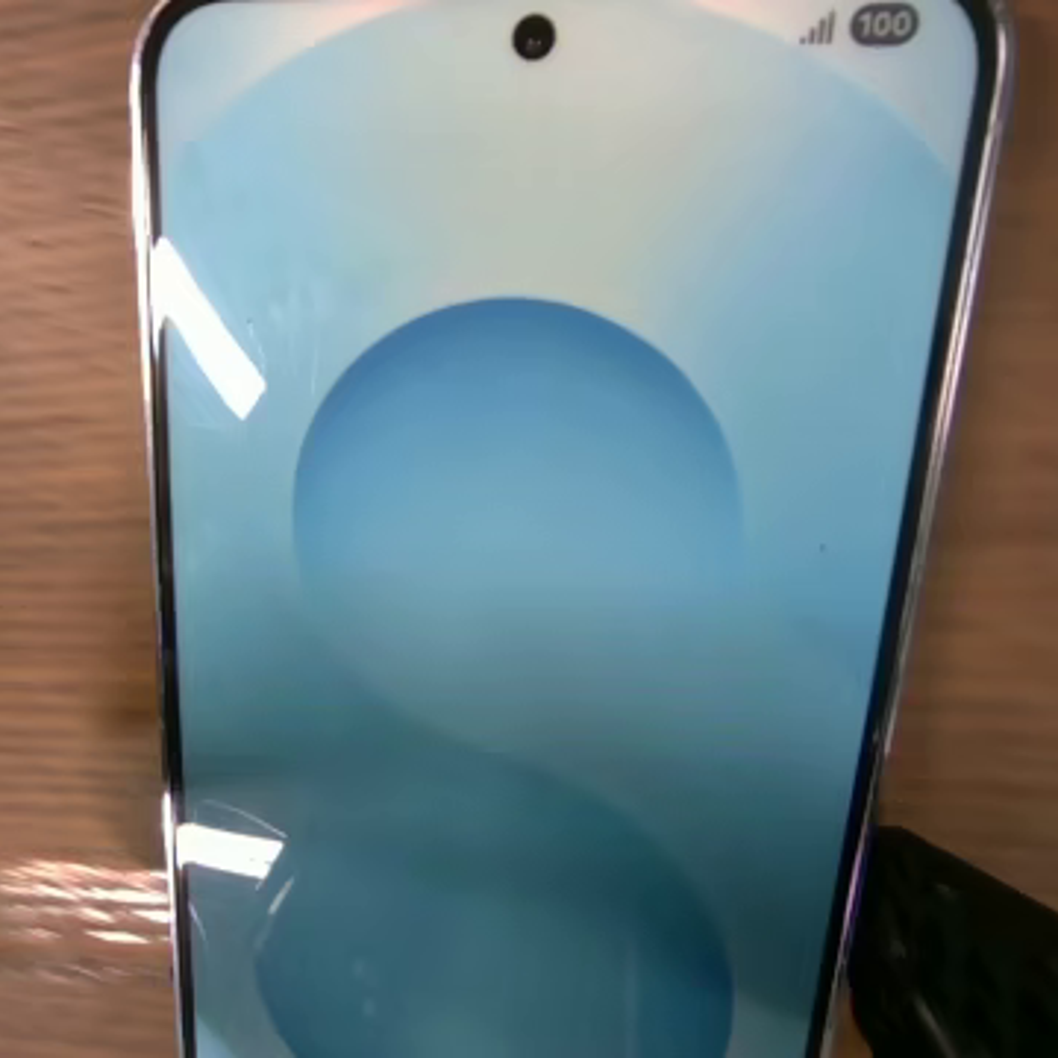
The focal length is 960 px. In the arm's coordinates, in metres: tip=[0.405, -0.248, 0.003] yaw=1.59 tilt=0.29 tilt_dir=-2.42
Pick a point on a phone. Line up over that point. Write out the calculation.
Phone: pixel (562, 239)
Spot straight below the gripper: (414, 828)
Gap right in the image ≈ 0.013 m
Gap up in the image ≈ 0.061 m
Image right, in the arm's axes = (cos(yaw), sin(yaw)) = (cos(1.59), sin(1.59)) = (-0.019, 1.000)
Image up, in the arm's axes = (-sin(yaw), cos(yaw)) = (-1.000, -0.019)
Move = gap right × image right + gap up × image up = 0.013 × (-0.019, 1.000) + 0.061 × (-1.000, -0.019) = (-0.061, 0.012) m
New position = tip + move = (0.405, -0.248) + (-0.061, 0.012) = (0.344, -0.236) m
Distance to move = √((-0.061)² + 0.012²) = 0.062 m
Lined up before moving (within 0.02 m)? 0.062 ≥ 0.02, so no
